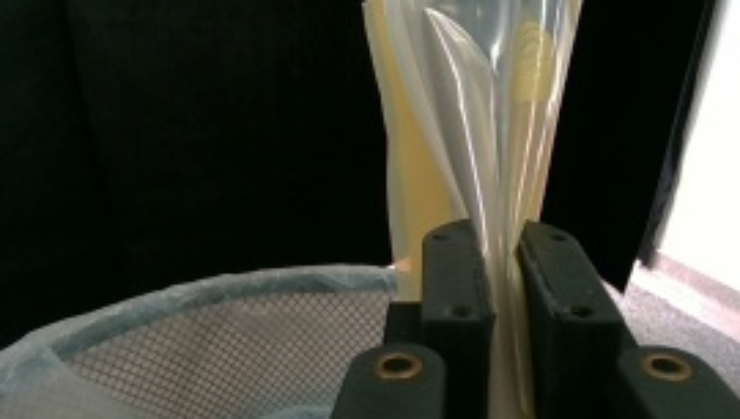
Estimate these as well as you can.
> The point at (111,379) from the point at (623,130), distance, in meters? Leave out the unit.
1.39
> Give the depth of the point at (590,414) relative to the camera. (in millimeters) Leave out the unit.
74
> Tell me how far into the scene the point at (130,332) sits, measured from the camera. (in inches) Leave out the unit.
8
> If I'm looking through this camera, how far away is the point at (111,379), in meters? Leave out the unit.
0.21
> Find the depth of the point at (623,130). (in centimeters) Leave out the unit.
139
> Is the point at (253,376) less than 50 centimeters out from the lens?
Yes.
